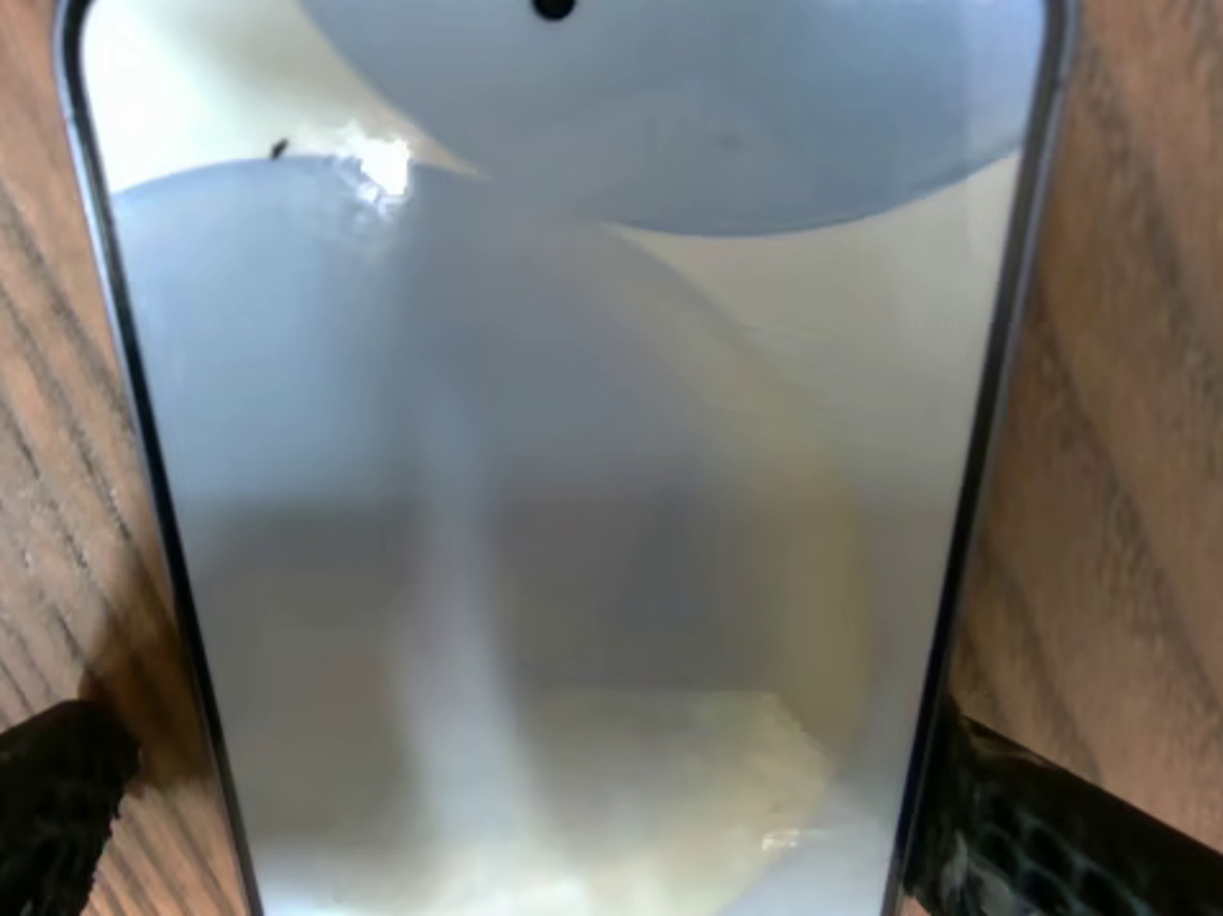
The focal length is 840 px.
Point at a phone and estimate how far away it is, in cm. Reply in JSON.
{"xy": [564, 254], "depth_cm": 7.2}
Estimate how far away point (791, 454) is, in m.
0.078
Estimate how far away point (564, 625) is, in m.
0.084
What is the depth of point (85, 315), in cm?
7.8
